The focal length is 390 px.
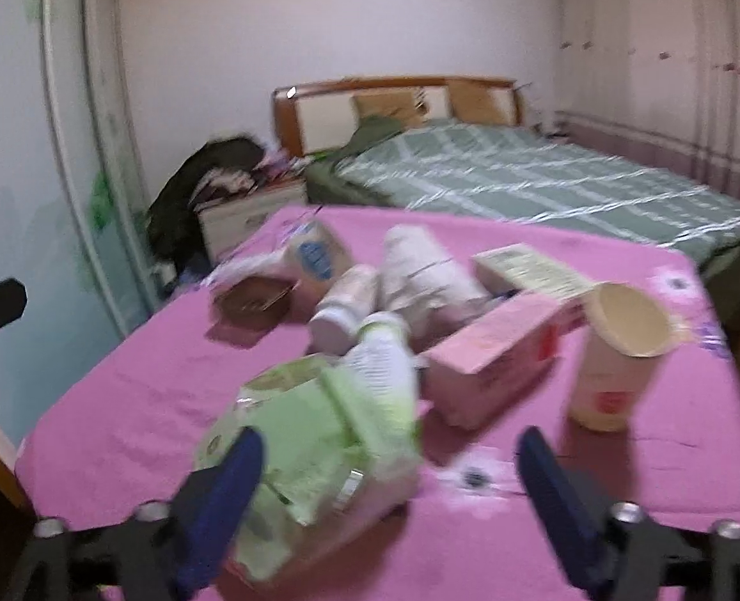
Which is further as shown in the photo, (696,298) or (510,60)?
(510,60)

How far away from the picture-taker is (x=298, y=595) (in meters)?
0.16

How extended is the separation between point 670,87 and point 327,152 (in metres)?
2.66

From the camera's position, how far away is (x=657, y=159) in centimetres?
234.8

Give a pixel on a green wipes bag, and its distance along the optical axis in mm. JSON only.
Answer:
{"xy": [316, 449], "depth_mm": 182}

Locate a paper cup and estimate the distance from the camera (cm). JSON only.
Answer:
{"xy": [616, 360], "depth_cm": 18.7}

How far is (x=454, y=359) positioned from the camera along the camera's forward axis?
0.24 meters

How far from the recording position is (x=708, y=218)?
43.18 inches

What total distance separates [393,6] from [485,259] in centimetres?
267.5

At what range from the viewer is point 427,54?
242.4 cm

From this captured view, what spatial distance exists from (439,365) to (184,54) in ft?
8.15

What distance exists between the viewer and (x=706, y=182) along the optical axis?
200.0cm

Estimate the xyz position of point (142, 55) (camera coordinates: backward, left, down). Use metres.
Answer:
(-1.707, 1.359, -1.480)

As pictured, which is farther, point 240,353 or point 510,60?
point 510,60

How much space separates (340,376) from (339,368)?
0.01 metres

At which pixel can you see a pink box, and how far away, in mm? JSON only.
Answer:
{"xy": [495, 360], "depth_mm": 238}

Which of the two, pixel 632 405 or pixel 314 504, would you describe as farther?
pixel 632 405

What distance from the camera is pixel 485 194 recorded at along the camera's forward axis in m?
1.34

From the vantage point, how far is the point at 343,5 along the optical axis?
2.05 m

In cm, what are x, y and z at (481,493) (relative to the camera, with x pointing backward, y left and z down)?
(-20.5, -6.6, 11.4)
